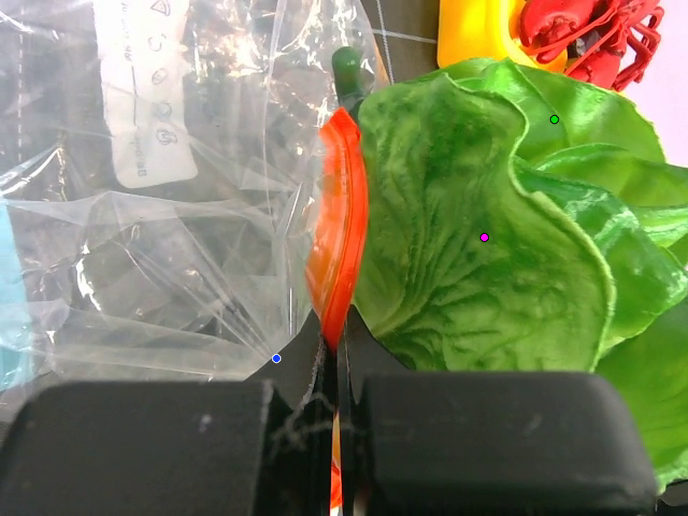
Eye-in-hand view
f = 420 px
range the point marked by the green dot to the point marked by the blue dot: 3.7 inches
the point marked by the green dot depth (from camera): 4.4 inches
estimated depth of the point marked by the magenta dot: 4.2 inches
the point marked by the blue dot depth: 3.7 inches
